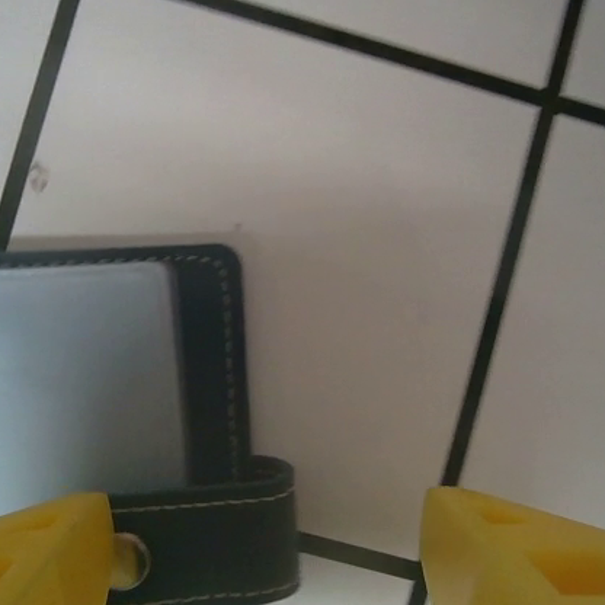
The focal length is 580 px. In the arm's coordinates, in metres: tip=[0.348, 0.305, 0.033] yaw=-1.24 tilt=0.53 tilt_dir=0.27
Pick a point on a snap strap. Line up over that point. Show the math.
Snap strap: pixel (211, 543)
Where the gripper would land: (264, 507)
Gap right in the image ≈ -0.010 m
Gap up in the image ≈ -0.006 m
Image right, in the arm's axes = (cos(yaw), sin(yaw)) = (cos(-1.24), sin(-1.24)) = (0.325, -0.946)
Image up, in the arm's axes = (-sin(yaw), cos(yaw)) = (0.946, 0.325)
Move = gap right · image right + gap up · image up = -0.010 · (0.325, -0.946) + (-0.006) · (0.946, 0.325) = (-0.009, 0.008) m
Goal = tip + move = (0.348, 0.305) + (-0.009, 0.008) = (0.339, 0.313) m
Distance to move = √((-0.009)² + 0.008²) = 0.012 m
Already lined up (within 0.02 m)? 0.012 < 0.02, so yes
